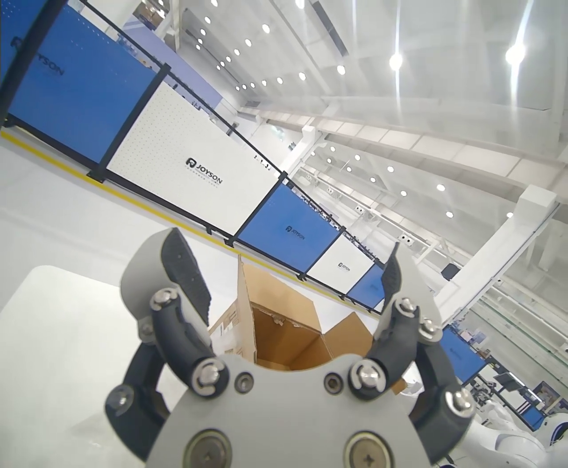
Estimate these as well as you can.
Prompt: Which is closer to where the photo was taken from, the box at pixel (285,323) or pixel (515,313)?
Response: box at pixel (285,323)

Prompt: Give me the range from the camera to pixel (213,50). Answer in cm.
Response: 1154.8

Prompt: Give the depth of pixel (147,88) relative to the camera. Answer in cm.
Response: 174.3

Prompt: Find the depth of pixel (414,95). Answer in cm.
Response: 794.3

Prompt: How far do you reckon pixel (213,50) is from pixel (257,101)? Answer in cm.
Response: 352.3

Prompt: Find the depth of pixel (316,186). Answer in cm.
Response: 1269.6

